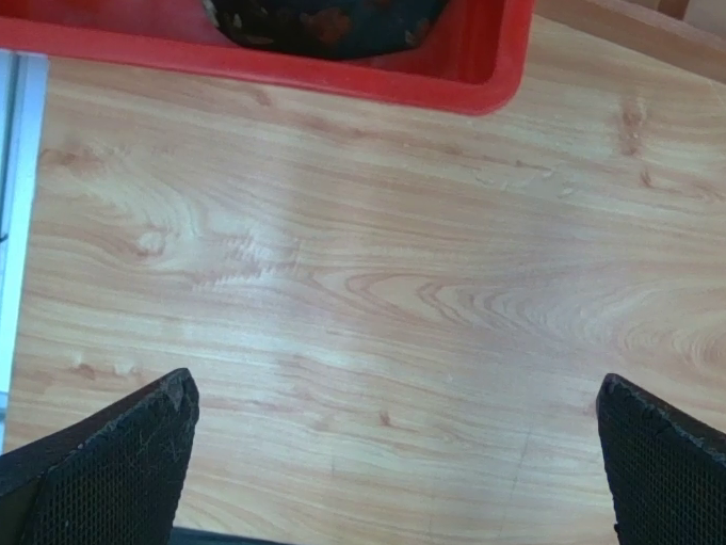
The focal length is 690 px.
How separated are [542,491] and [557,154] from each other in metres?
0.21

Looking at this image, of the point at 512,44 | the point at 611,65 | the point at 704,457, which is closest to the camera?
the point at 704,457

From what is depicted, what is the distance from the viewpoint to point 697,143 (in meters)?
0.40

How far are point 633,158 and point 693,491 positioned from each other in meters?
0.34

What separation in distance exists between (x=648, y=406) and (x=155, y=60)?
0.26 meters

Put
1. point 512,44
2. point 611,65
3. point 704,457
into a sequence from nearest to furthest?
point 704,457 < point 512,44 < point 611,65

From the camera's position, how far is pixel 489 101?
0.32 m

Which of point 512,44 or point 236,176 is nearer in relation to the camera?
point 512,44

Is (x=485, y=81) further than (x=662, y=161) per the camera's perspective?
No

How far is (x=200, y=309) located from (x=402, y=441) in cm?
14.3

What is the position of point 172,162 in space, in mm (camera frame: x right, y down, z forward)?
(-105, -61, 391)

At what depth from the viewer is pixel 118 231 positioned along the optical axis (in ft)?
1.30

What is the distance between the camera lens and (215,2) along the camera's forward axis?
35.1cm

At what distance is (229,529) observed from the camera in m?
0.42

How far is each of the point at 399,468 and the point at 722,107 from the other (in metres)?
0.29

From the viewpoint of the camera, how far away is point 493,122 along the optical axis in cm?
39.2

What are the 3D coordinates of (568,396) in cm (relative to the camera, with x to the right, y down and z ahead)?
(12.7, 7.6, 41.7)

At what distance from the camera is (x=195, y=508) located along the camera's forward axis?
0.42 m

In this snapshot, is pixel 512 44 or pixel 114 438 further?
pixel 512 44

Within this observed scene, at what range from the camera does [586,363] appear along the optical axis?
0.41m

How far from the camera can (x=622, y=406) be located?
128 millimetres

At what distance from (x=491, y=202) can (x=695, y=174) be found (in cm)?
12.3

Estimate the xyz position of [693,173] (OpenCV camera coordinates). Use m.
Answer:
(0.195, -0.059, 0.399)
